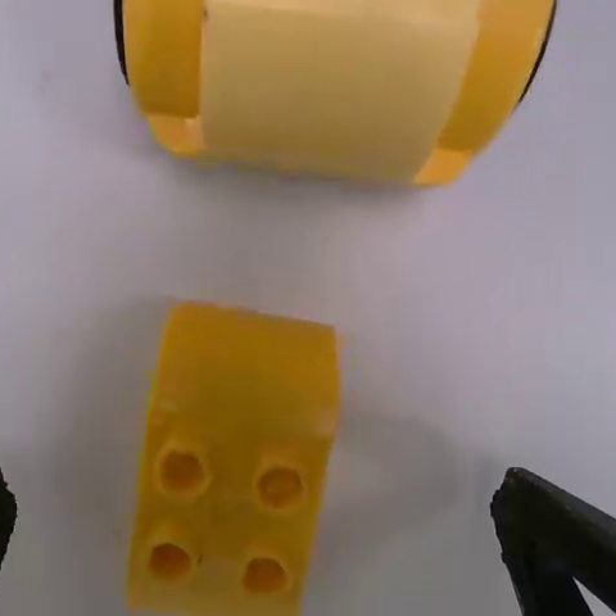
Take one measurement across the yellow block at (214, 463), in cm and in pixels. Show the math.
Physical size ≈ 3.1 cm
Endpoints: (142, 451), (323, 481)
Apparent size = √((323 − 142)² + (481 − 451)²) = 183 px
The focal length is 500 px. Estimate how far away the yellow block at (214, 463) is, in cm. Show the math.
Depth = focal length × physical size ÷ apparent size = 500 × 3.1 ÷ 183 = 8.5 cm
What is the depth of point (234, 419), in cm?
8.2
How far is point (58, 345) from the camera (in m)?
0.10
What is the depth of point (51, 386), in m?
0.10
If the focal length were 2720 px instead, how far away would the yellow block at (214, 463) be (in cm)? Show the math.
Depth = focal length × physical size ÷ apparent size = 2720 × 3.1 ÷ 183 = 46.1 cm
